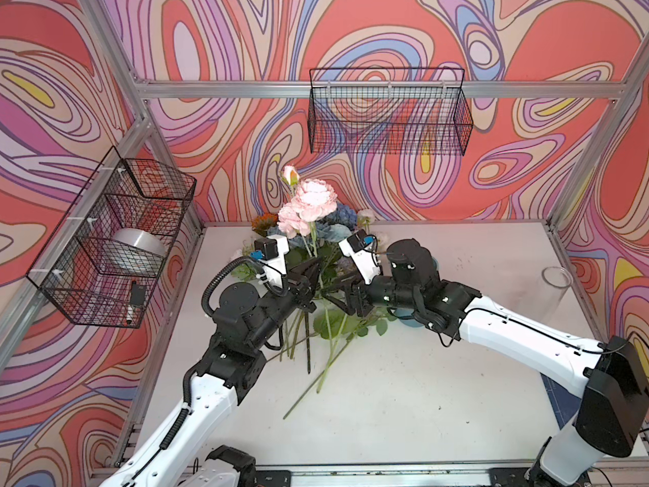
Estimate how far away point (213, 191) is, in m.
1.180
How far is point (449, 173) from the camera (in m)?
1.151
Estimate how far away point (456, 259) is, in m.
1.145
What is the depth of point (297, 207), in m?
0.627
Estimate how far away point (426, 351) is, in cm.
94.8
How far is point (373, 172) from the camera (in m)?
1.145
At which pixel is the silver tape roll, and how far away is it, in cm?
(143, 252), 71.2 cm
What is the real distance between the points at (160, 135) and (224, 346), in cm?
70.0
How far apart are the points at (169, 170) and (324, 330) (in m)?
0.524
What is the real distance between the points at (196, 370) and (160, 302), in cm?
60.4
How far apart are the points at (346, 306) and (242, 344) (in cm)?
19.7
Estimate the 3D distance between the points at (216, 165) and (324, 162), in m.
0.320
